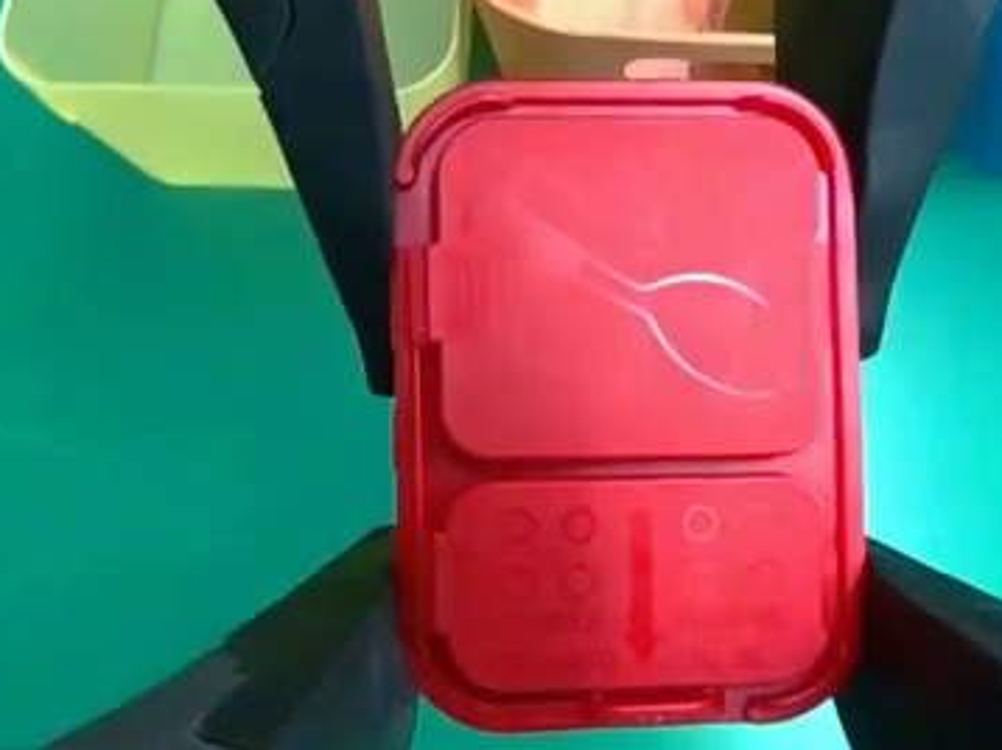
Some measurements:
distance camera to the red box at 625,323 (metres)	0.090
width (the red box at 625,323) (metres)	0.046
